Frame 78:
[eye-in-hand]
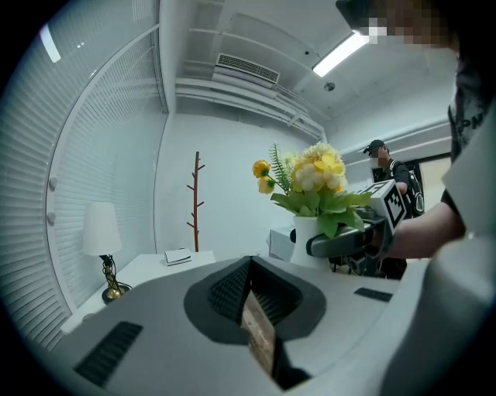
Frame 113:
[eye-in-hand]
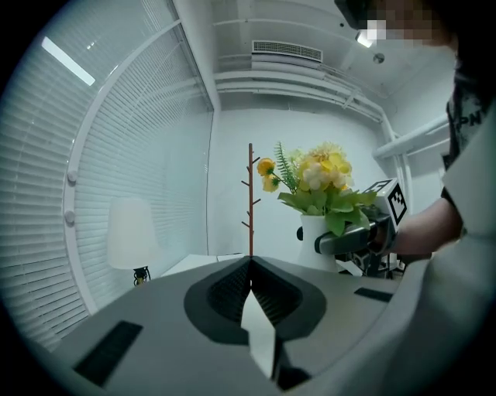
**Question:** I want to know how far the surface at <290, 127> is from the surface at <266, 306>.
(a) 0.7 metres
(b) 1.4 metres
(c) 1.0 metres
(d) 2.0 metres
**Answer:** (b)

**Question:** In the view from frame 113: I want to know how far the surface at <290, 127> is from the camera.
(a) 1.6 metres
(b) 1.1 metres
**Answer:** (b)

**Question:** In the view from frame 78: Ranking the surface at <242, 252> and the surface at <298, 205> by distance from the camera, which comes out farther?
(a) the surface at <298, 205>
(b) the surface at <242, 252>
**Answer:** (b)

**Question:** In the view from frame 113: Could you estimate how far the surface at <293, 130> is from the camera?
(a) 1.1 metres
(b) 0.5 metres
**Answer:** (a)

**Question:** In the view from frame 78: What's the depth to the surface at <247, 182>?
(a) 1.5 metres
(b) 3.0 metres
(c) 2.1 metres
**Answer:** (a)

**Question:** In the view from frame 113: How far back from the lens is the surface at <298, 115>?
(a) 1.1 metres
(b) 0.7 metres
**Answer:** (a)

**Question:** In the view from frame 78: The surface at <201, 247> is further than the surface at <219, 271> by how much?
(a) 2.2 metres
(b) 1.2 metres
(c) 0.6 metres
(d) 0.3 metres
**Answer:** (b)

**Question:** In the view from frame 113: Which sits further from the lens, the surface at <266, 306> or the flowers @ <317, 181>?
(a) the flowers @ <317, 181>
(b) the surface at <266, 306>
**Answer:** (a)

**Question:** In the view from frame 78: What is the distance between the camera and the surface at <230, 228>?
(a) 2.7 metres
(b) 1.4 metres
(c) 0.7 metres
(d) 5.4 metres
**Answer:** (b)

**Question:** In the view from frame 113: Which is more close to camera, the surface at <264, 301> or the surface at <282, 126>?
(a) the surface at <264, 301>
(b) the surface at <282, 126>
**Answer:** (a)

